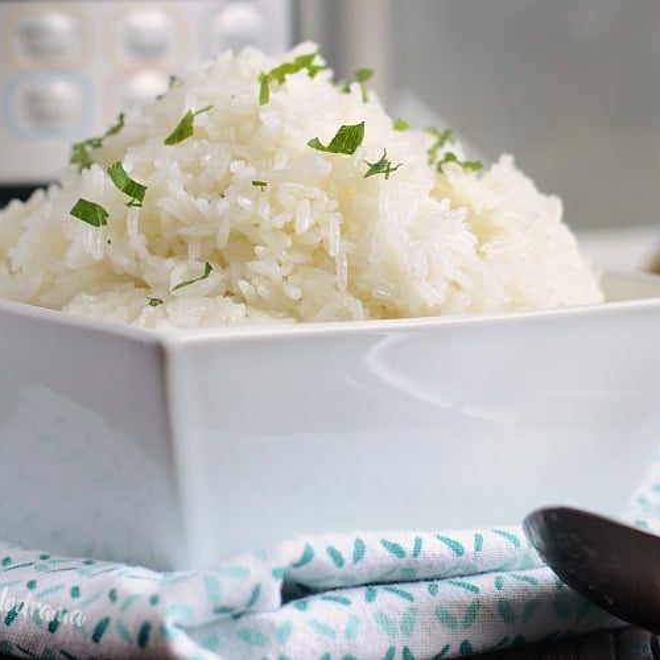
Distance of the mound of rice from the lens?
36.0 cm
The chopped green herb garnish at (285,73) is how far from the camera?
39.7 cm
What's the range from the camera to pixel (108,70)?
53.5 cm
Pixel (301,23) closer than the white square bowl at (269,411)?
no
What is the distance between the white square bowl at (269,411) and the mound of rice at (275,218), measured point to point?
4.2 cm
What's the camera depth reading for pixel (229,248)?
36.7 cm
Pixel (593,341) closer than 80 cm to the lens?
yes
